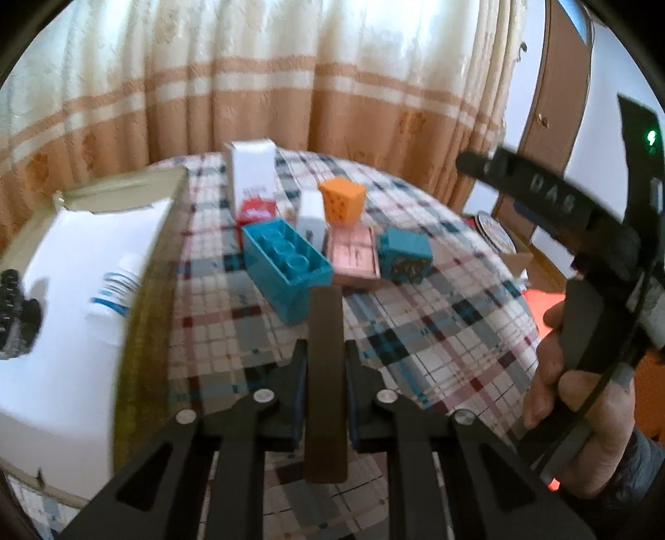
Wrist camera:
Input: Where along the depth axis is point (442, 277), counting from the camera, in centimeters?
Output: Around 21.8 cm.
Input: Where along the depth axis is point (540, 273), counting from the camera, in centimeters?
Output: Around 150.2 cm.
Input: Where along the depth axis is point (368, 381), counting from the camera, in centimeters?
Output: Around 8.9 cm.
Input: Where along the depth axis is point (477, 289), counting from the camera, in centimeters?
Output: Around 20.9 cm.
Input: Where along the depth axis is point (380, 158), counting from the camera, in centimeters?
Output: Around 61.2 cm.
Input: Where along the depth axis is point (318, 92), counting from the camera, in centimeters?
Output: Around 41.5 cm.
